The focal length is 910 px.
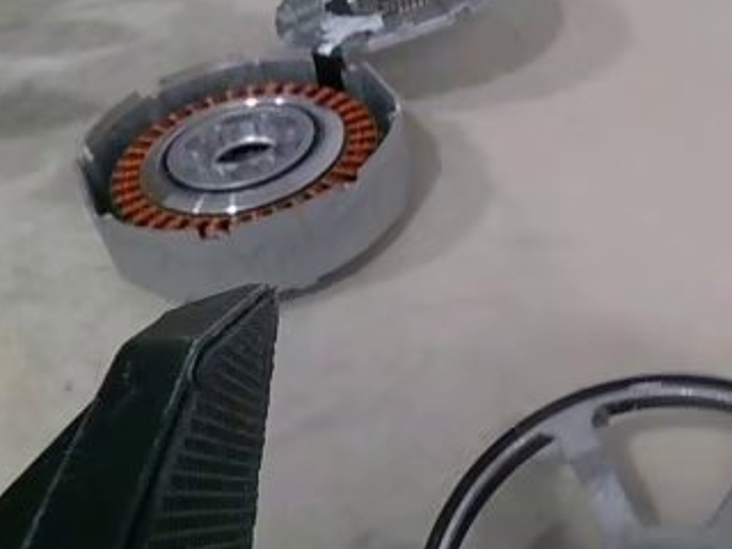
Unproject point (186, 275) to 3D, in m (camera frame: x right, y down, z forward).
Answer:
(-0.045, 0.000, 0.235)

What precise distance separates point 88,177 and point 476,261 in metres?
0.112

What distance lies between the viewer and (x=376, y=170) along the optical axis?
0.774 ft

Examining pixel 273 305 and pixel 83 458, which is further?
pixel 273 305

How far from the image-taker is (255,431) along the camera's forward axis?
0.095 m

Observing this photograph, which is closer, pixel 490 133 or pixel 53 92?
pixel 490 133

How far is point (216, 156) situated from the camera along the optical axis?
255 millimetres

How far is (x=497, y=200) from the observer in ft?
0.798

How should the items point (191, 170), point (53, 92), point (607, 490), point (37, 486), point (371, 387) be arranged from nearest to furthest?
point (37, 486), point (607, 490), point (371, 387), point (191, 170), point (53, 92)

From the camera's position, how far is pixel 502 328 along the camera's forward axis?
8.24 inches

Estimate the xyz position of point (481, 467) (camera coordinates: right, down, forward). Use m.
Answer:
(0.022, 0.036, 0.171)

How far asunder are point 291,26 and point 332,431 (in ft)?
0.512

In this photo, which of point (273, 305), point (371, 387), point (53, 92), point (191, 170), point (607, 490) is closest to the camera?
point (273, 305)

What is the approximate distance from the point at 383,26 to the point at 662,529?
0.188m

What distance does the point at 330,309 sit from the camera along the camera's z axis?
0.226 metres

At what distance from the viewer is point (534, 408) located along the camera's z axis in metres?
0.188

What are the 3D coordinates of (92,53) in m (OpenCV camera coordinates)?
(-0.114, -0.093, 0.384)

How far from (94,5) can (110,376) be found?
0.386m

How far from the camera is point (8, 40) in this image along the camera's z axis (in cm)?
41.7

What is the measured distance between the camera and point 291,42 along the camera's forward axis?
11.67 inches

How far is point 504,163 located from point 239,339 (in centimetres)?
17.7

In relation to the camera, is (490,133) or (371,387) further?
(490,133)

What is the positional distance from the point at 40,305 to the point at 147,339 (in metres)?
0.190
